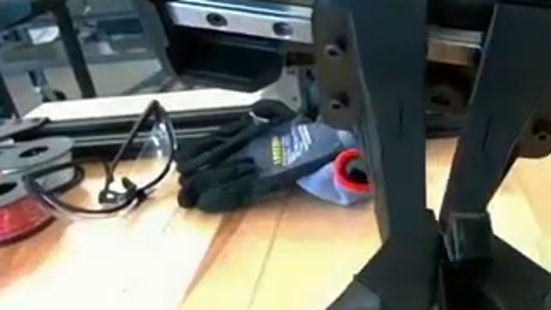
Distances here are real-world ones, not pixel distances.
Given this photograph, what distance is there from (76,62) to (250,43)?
2.057m

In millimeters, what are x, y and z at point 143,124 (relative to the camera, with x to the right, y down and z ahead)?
(-125, -30, 583)

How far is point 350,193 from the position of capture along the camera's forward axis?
1.439 feet

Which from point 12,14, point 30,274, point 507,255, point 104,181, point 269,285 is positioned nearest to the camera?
point 507,255

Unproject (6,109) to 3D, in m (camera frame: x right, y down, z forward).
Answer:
(-0.737, -0.131, 1.731)

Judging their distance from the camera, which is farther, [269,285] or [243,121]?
[243,121]

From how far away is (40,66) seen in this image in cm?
244.5

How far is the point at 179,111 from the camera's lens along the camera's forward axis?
645 millimetres

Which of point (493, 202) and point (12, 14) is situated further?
point (12, 14)

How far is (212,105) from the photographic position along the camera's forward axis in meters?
0.645

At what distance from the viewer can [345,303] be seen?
0.068m

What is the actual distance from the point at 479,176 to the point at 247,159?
1.208ft

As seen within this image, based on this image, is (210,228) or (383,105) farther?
(210,228)

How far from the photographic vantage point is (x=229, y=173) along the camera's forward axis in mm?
486

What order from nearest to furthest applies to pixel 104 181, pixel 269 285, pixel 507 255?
pixel 507 255 → pixel 269 285 → pixel 104 181

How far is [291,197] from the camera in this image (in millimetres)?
486

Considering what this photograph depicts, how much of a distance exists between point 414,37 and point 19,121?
667 millimetres

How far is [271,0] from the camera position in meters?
0.155

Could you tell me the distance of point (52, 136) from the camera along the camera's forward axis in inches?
26.28

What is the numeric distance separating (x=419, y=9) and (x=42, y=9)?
163.5 cm

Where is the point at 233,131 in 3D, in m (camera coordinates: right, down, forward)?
(-0.035, -0.021, 0.524)

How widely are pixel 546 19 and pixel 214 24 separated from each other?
0.301 ft

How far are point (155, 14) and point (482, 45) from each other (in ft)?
0.297
